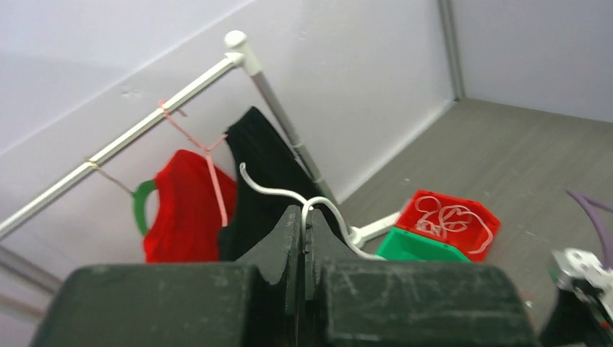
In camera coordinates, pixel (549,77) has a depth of 31.5 in.
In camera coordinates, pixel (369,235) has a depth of 30.8 in.
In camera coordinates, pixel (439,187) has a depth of 32.5 in.
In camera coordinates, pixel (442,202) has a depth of 28.0 in.
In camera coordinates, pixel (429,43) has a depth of 36.9 in.
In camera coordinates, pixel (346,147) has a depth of 36.0 in.
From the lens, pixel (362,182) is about 38.0 in away.
